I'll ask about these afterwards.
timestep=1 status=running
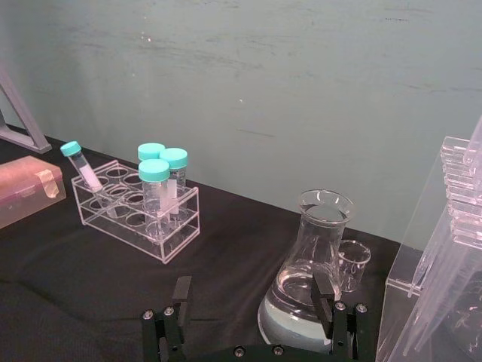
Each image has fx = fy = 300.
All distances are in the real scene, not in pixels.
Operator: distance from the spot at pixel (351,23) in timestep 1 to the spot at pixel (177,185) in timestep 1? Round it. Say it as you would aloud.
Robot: fifty-three centimetres
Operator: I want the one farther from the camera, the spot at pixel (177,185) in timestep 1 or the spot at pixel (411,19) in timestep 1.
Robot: the spot at pixel (411,19) in timestep 1
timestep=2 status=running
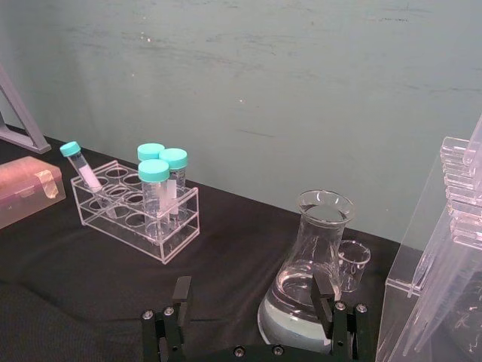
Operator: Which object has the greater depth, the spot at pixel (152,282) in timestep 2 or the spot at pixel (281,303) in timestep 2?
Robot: the spot at pixel (152,282) in timestep 2
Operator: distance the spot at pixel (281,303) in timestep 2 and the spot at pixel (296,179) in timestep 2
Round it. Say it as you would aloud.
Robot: sixty-three centimetres
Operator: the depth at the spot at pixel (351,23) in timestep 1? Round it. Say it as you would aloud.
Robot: sixty-three centimetres
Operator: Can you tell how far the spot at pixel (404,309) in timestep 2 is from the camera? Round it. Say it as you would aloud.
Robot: thirty-two centimetres
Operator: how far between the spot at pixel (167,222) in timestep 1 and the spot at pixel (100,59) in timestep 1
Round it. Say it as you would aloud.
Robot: eighty-eight centimetres
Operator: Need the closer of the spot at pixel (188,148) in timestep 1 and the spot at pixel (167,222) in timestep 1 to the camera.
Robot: the spot at pixel (167,222) in timestep 1
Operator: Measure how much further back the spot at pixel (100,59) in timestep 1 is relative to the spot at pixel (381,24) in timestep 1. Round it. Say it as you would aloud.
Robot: forty-one centimetres
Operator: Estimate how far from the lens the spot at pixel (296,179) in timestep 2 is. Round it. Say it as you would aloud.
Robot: eighty-seven centimetres
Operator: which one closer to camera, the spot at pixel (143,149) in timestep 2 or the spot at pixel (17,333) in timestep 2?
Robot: the spot at pixel (17,333) in timestep 2
